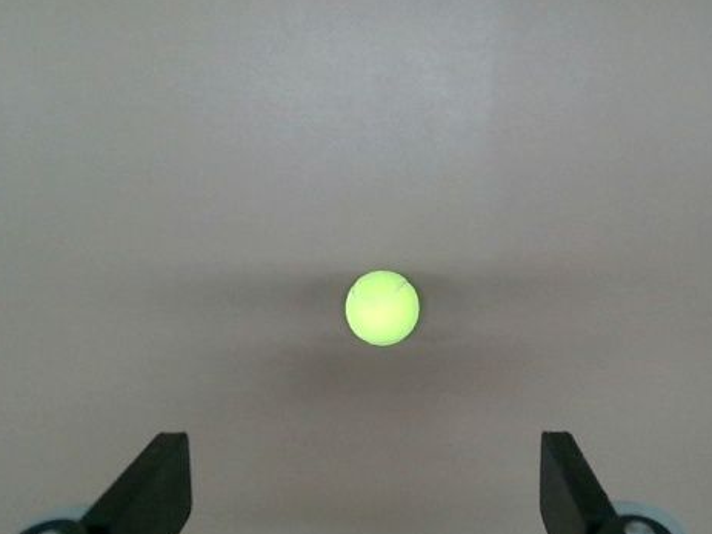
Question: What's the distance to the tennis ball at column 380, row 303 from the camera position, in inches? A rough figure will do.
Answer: 20 inches

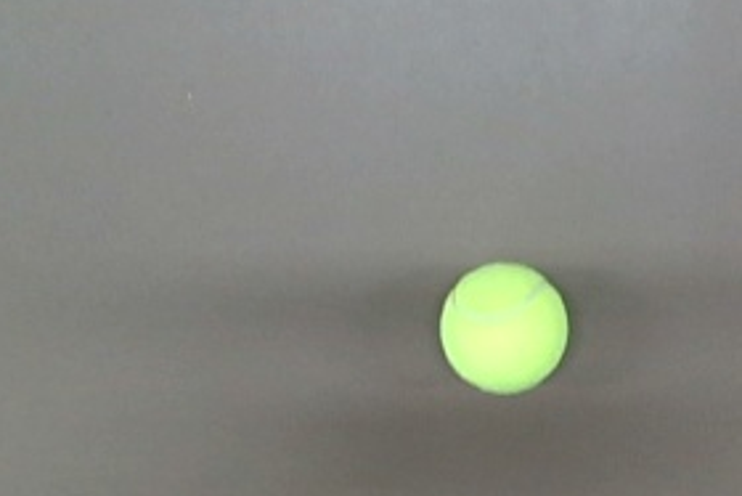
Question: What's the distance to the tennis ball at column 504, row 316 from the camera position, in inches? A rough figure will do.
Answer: 20 inches

